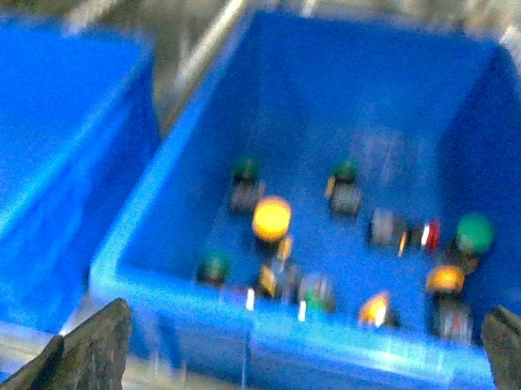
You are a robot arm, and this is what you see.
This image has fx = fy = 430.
Q1. tool tip to the yellow button at pixel (274, 212), distance please
(1) 29.9 inches (2) 15.0 inches
A1. (2)

